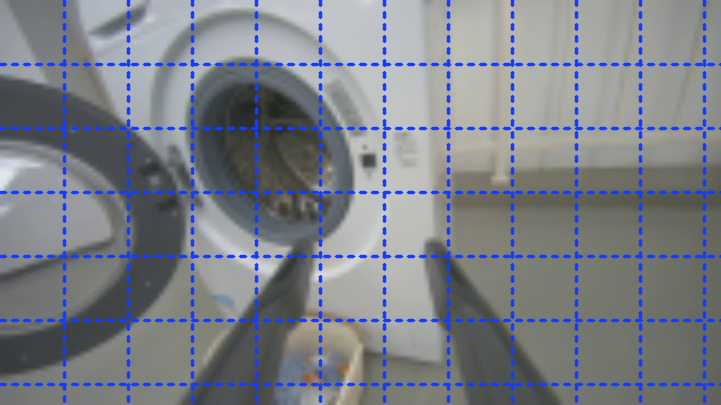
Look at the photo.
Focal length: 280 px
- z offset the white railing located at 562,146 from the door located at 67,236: 638 mm
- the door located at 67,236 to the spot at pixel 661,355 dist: 1077 mm
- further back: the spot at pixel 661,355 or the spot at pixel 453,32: the spot at pixel 453,32
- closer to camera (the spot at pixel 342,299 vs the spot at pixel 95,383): the spot at pixel 342,299
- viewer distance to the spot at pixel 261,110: 740 mm
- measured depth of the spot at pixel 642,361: 496 mm
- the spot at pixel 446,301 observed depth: 78 mm
